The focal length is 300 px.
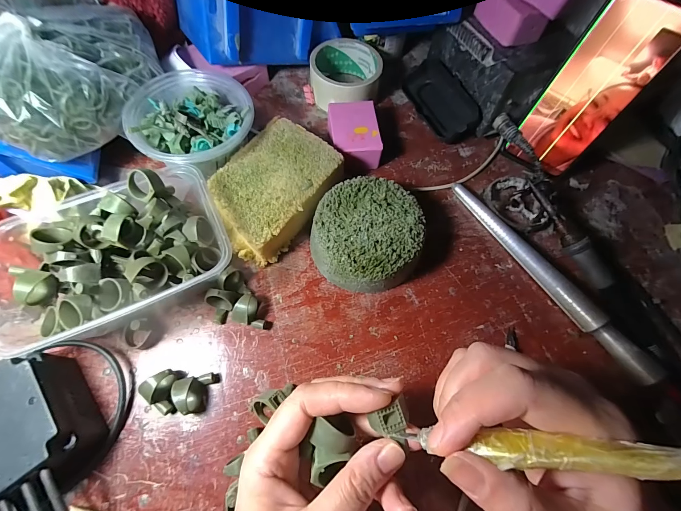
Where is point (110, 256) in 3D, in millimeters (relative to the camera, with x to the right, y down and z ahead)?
(-189, 1, 249)

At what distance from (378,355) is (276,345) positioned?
0.297 ft

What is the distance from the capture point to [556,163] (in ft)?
1.104

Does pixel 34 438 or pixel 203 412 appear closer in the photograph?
pixel 34 438

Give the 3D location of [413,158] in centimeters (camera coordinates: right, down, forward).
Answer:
(8.7, -11.5, 35.9)

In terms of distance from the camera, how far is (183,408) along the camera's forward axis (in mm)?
226

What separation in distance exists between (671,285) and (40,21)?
24.54 inches

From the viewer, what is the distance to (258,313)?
0.277 meters

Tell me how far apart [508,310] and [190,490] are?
1.007 feet

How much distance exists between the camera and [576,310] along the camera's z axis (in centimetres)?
27.8

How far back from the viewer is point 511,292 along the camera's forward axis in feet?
0.983

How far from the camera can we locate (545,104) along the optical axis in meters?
0.315

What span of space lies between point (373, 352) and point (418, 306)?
6.2 cm

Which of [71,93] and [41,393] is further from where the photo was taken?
[71,93]

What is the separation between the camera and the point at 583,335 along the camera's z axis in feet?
0.928

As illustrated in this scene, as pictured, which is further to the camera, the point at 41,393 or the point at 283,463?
the point at 41,393

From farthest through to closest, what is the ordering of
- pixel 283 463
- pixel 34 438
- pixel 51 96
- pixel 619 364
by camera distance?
pixel 619 364, pixel 51 96, pixel 34 438, pixel 283 463

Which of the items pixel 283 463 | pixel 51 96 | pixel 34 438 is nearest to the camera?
pixel 283 463

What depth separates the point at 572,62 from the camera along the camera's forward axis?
287mm

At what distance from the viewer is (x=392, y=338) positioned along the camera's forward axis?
0.275 meters

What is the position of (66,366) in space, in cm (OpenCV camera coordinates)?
(-21.7, 8.8, 24.0)

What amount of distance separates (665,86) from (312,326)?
19.44 inches
